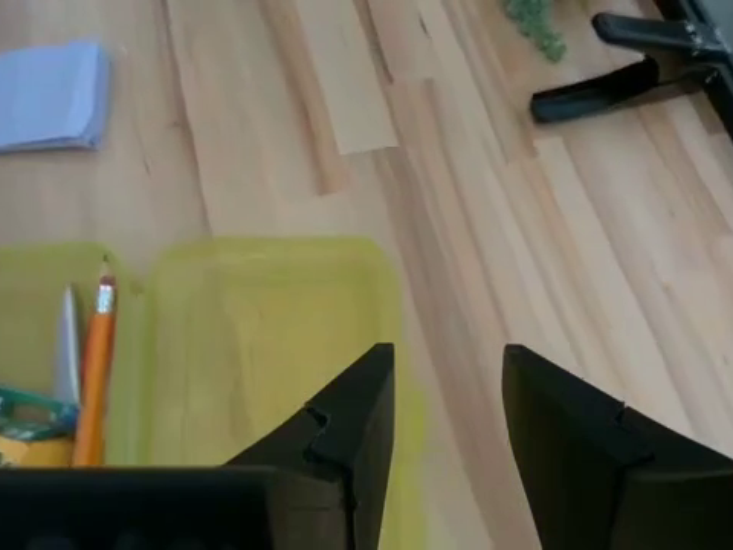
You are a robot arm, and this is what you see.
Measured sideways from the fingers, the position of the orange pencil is 0.18 metres to the left.
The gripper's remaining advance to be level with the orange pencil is 0.12 metres.
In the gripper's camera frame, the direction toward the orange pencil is down.
